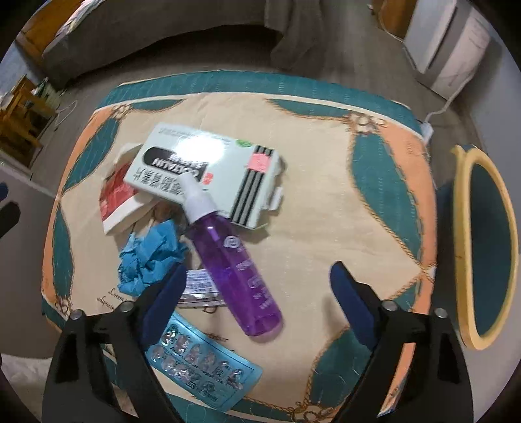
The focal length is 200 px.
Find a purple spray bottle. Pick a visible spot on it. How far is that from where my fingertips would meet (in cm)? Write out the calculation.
Where the fingertips would meet: pixel (259, 268), depth ≈ 12.9 cm
Purple spray bottle: pixel (227, 260), depth ≈ 12.5 cm
Ahead = object depth − fingertip depth = 12.5 − 12.9 = -0.4 cm
Right of the fingertips ≈ -2.1 cm
Down from the fingertips ≈ -0.6 cm
Total distance = √(ahead² + right² + down²) = √((-0.4)² + (-2.1)² + (-0.6)²) = 2.2 cm
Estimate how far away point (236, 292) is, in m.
0.123
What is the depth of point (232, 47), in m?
0.590
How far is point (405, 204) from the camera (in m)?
0.152
